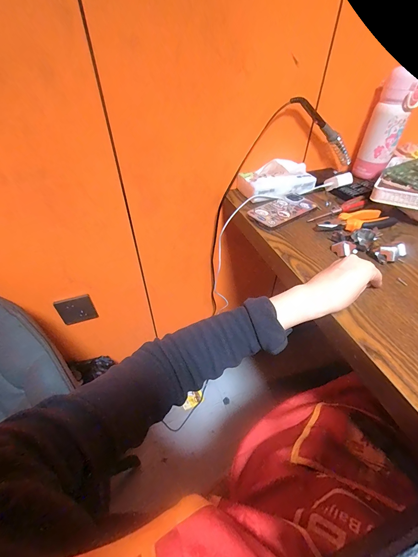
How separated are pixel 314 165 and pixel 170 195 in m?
0.353

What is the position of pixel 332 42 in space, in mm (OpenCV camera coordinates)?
(219, -417, 463)

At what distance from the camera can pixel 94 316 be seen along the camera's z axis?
29.18 inches

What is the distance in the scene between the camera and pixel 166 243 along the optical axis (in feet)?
2.186

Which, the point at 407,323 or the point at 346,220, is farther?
the point at 346,220

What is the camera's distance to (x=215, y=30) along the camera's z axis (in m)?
0.396

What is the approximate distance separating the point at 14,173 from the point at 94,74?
0.213 metres

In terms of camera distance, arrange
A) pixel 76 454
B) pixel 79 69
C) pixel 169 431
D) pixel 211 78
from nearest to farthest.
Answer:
pixel 76 454 → pixel 79 69 → pixel 211 78 → pixel 169 431

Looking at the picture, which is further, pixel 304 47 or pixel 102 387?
pixel 304 47

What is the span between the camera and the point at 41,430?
0.204 m

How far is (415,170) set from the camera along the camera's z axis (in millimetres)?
484

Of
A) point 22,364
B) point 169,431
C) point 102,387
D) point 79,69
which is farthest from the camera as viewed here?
point 169,431

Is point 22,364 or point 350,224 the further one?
point 22,364

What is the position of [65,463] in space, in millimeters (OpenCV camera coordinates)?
(-111, 143, 203)

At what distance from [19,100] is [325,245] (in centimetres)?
44.6

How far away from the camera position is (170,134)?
49.2cm

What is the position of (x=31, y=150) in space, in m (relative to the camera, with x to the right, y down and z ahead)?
(-0.248, -0.179, 0.367)

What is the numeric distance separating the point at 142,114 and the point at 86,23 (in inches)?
4.99

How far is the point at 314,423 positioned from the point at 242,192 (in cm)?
48.0

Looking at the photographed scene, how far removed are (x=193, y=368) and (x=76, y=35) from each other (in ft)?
1.408

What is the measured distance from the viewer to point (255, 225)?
0.493m

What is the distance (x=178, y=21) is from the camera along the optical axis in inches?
14.66

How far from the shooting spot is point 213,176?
1.942ft
